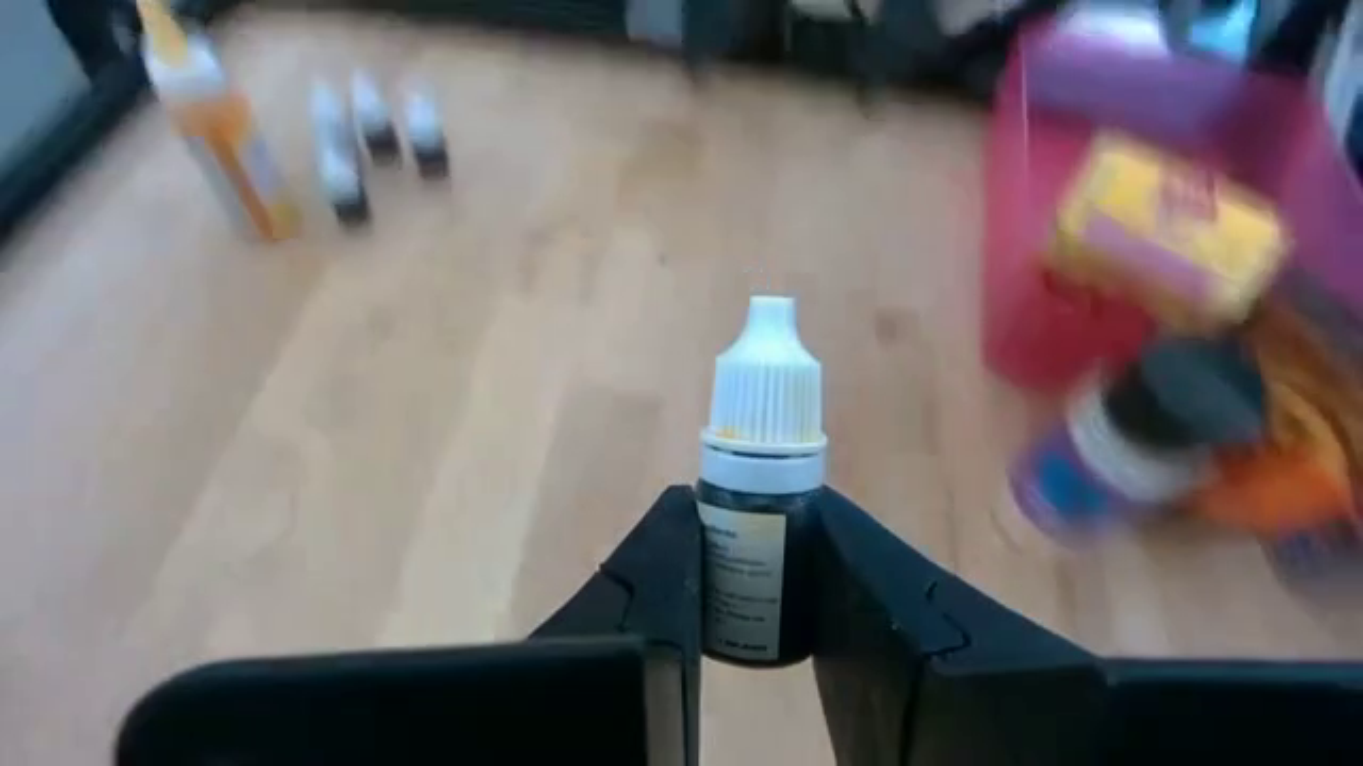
Operator: Please work out how wide the small dark bottle located at (763, 443) is. Reply in plain English.
Robot: Around 16 millimeters across.
Operator: how big is the small dark bottle located at (763, 443) lengthwise
Reply in plain English.
Robot: around 49 millimeters
